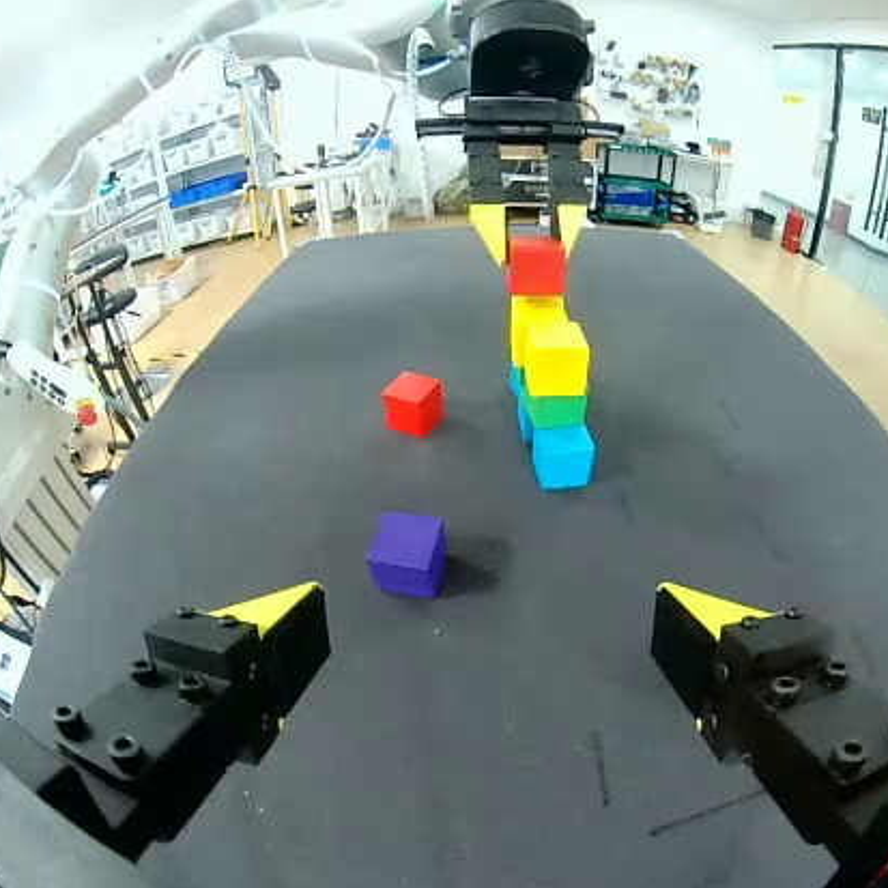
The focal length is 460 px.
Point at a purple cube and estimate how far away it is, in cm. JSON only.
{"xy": [409, 545], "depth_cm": 20.2}
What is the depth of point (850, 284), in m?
3.10
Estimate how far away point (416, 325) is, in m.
0.44
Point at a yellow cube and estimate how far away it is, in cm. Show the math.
Position in the image: (557, 349)
Edges: (557, 323), (557, 396)
Apparent size = 396 - 323 = 73 px
Actual size ≈ 3.9 cm
Depth = focal length × actual size / apparent size = 460 × 3.9 / 73 = 24.6 cm
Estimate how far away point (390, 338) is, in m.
0.41
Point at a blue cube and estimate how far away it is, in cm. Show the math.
Position in the image: (566, 448)
Edges: (564, 426), (564, 487)
Apparent size = 487 - 426 = 61 px
Actual size ≈ 3.6 cm
Depth = focal length × actual size / apparent size = 460 × 3.6 / 61 = 27.1 cm
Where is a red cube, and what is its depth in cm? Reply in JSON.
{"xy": [413, 398], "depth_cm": 29.0}
